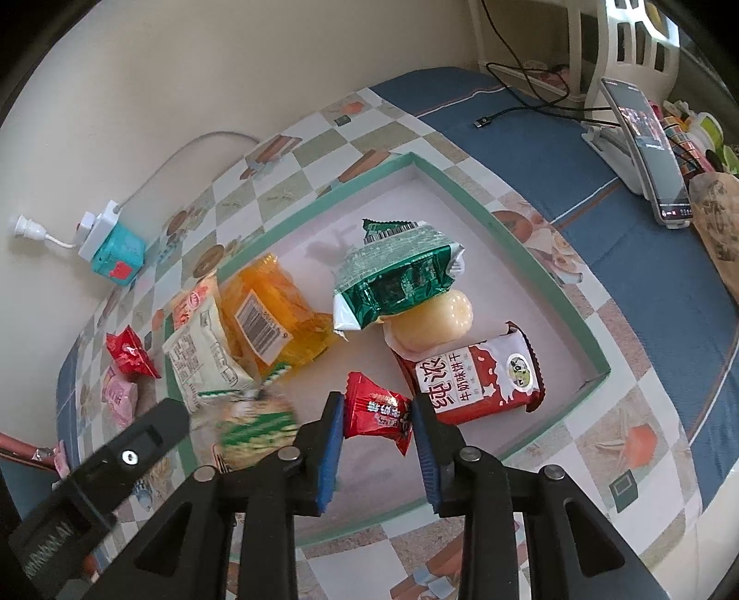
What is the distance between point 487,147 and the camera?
0.777ft

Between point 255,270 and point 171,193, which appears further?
point 171,193

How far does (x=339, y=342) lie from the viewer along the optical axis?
200 millimetres

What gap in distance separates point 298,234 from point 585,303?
0.243 meters

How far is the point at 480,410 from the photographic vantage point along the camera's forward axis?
0.137 m

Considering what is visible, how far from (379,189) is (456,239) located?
8.8cm

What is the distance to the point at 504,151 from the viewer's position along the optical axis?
230 millimetres

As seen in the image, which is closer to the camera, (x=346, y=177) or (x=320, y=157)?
(x=346, y=177)

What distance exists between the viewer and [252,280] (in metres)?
0.192

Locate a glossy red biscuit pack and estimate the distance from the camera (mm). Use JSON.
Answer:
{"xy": [472, 382], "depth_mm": 142}

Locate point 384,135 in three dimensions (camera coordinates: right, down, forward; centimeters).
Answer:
(1.2, -22.4, 28.1)

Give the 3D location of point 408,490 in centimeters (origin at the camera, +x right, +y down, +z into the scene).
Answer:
(2.1, 10.3, 15.5)

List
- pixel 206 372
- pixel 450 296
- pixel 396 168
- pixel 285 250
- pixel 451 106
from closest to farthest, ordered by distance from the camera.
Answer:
1. pixel 450 296
2. pixel 206 372
3. pixel 396 168
4. pixel 285 250
5. pixel 451 106

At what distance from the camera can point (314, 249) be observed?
242 millimetres

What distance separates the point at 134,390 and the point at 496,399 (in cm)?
36.2

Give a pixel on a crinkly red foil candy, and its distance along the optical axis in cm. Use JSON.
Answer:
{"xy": [378, 416], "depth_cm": 11.7}

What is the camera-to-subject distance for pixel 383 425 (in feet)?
0.379

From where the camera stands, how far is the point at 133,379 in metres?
0.269

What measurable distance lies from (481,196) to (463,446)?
210 millimetres
